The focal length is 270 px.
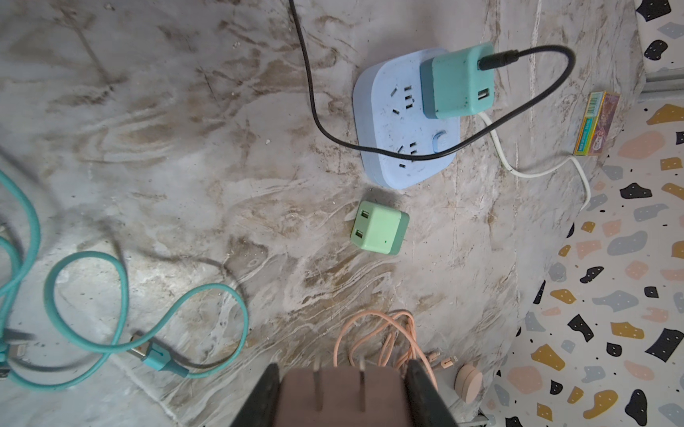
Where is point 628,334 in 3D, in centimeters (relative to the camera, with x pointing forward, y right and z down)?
(47.9, 51.0, 20.3)

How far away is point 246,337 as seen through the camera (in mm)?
231

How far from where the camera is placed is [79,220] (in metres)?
0.16

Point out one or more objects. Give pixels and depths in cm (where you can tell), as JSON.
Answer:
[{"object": "power strip", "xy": [372, 133], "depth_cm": 21.5}, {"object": "black cable", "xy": [310, 80]}, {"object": "teal adapter", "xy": [454, 84], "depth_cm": 19.5}, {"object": "green adapter", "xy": [378, 228], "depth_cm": 24.4}]

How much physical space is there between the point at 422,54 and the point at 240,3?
5.24 inches

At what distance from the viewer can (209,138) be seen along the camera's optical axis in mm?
181

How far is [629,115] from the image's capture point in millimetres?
577

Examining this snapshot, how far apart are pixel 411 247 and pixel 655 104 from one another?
63.9 cm

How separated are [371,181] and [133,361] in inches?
9.15

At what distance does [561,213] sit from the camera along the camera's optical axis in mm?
490

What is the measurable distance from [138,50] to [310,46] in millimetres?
106

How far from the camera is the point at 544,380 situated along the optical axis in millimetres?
533

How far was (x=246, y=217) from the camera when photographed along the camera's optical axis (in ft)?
0.68

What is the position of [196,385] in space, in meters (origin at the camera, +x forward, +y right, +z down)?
(0.218, -0.123, 0.136)

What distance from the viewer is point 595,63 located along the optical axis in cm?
41.2

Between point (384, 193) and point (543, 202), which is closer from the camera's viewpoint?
point (384, 193)

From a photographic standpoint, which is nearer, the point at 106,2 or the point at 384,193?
the point at 106,2

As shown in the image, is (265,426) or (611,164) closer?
(265,426)
